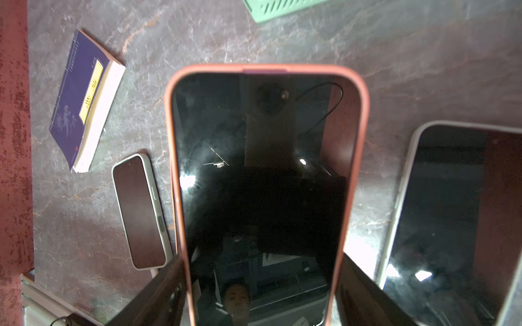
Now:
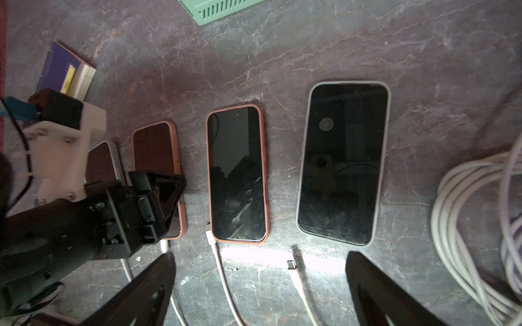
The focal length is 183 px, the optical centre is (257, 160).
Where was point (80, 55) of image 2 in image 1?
[107, 48]
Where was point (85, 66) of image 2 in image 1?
[113, 62]
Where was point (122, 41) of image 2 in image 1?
[156, 35]
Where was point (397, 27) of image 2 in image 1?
out of view
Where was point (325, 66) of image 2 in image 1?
[439, 95]
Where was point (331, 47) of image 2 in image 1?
[453, 69]
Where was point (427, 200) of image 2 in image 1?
out of view
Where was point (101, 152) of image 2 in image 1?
[133, 166]
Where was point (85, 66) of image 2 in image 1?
[113, 63]
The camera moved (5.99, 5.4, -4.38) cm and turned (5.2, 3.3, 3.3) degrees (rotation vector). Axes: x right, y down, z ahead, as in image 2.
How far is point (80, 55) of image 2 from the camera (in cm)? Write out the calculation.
Match in image 1: (107, 48)
Lens distortion: small, but non-square pixels can throw off triangulation
Estimated depth ≈ 33.9 cm
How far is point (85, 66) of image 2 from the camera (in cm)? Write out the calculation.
Match in image 1: (113, 63)
Lens distortion: small, but non-square pixels can throw off triangulation
Estimated depth ≈ 31.1 cm
